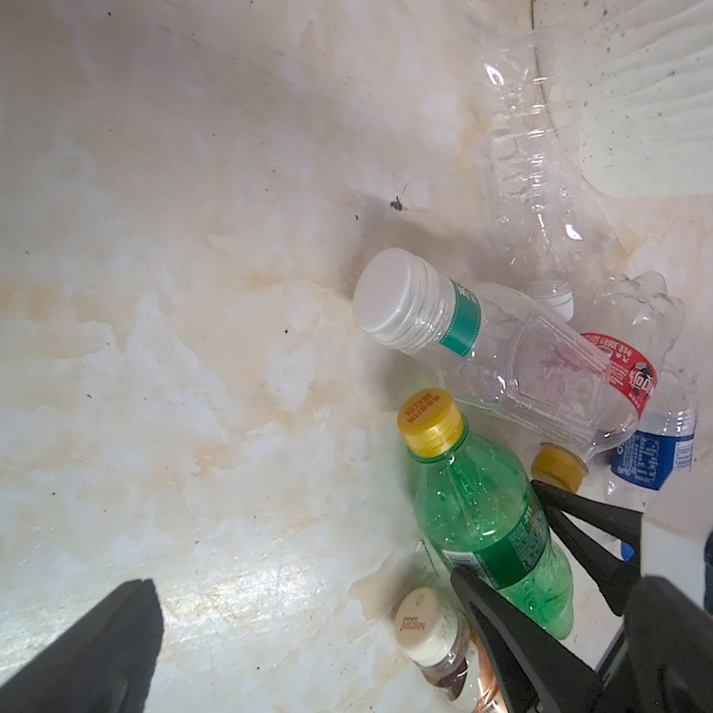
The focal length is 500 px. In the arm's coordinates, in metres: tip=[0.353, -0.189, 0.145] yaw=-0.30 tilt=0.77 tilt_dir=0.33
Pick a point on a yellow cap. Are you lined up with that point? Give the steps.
Yellow cap: at (428, 417)
Going straight down, the gripper lands at: (177, 452)
Gap right in the image ≈ 0.103 m
Gap up in the image ≈ 0.006 m
Image right, in the arm's axes = (cos(yaw), sin(yaw)) = (cos(-0.30), sin(-0.30)) = (0.955, -0.296)
Image up, in the arm's axes = (-sin(yaw), cos(yaw)) = (0.296, 0.955)
Move = gap right × image right + gap up × image up = 0.103 × (0.955, -0.296) + 0.006 × (0.296, 0.955) = (0.100, -0.025) m
Target = tip + move = (0.353, -0.189) + (0.100, -0.025) = (0.453, -0.214) m
Distance to move = √(0.100² + (-0.025)²) = 0.103 m
Lined up (within 0.02 m)? 0.103 ≥ 0.02, so no
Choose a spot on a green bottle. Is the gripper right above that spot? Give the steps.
Green bottle: at (482, 522)
Going straight down, the gripper lands at: (177, 452)
Gap right in the image ≈ 0.124 m
Gap up in the image ≈ -0.042 m
Image right, in the arm's axes = (cos(yaw), sin(yaw)) = (cos(-0.30), sin(-0.30)) = (0.955, -0.296)
Image up, in the arm's axes = (-sin(yaw), cos(yaw)) = (0.296, 0.955)
Move = gap right × image right + gap up × image up = 0.124 × (0.955, -0.296) + (-0.042) × (0.296, 0.955) = (0.106, -0.077) m
Target = tip + move = (0.353, -0.189) + (0.106, -0.077) = (0.459, -0.266) m
Distance to move = √(0.106² + (-0.077)²) = 0.131 m
Lined up (within 0.02 m)? 0.131 ≥ 0.02, so no
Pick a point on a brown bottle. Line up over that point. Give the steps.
Brown bottle: at (438, 642)
Going straight down, the gripper lands at: (177, 452)
Gap right in the image ≈ 0.118 m
Gap up in the image ≈ -0.107 m
Image right, in the arm's axes = (cos(yaw), sin(yaw)) = (cos(-0.30), sin(-0.30)) = (0.955, -0.296)
Image up, in the arm's axes = (-sin(yaw), cos(yaw)) = (0.296, 0.955)
Move = gap right × image right + gap up × image up = 0.118 × (0.955, -0.296) + (-0.107) × (0.296, 0.955) = (0.081, -0.137) m
Target = tip + move = (0.353, -0.189) + (0.081, -0.137) = (0.434, -0.326) m
Distance to move = √(0.081² + (-0.137)²) = 0.159 m
Lined up before moving (within 0.02 m)? 0.159 ≥ 0.02, so no
